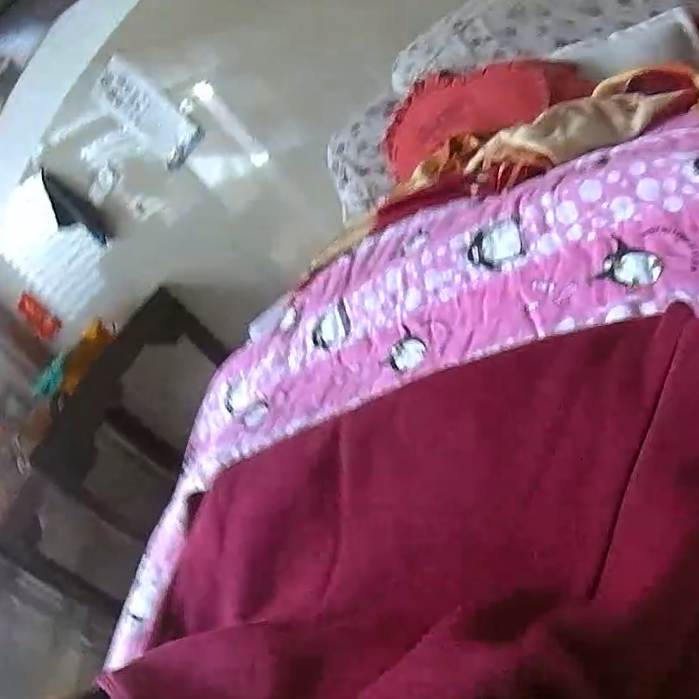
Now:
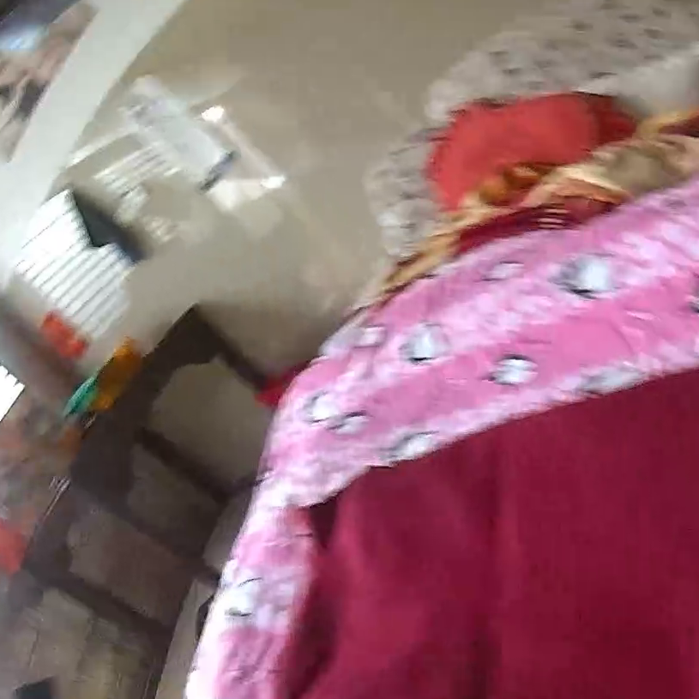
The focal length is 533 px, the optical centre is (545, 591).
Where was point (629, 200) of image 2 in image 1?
[561, 162]
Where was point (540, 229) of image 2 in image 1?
[463, 198]
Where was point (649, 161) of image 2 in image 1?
[592, 122]
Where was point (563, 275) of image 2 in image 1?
[471, 245]
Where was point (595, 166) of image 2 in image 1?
[527, 129]
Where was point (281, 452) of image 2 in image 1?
[199, 442]
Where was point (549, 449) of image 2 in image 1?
[387, 449]
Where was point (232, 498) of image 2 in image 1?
hidden
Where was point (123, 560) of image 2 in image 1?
[91, 541]
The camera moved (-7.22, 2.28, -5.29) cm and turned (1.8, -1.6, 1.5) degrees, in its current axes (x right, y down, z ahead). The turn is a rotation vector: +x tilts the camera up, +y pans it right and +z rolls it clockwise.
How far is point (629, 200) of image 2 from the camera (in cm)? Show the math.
Same point in image 1: (561, 162)
Lens distortion: too large to triangulate
Depth by eye ≈ 43.0 cm
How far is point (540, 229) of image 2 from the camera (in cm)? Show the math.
Same point in image 1: (463, 198)
Lens distortion: too large to triangulate
Depth by eye ≈ 48.1 cm
